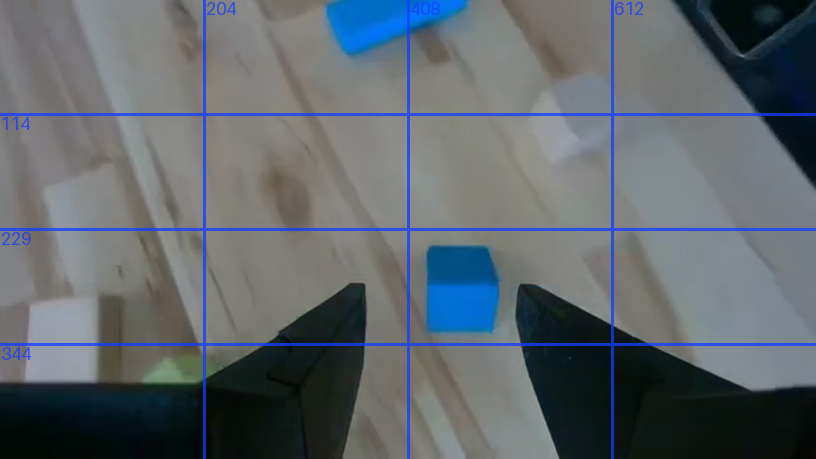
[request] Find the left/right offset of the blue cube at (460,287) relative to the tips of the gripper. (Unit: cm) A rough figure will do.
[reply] The horizontal offset in the image from the tool tip to the blue cube at (460,287) is 1 cm to the right.
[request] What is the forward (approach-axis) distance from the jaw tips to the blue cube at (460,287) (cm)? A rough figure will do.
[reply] The along-axis distance from the fingertips to the blue cube at (460,287) works out to 6 cm.
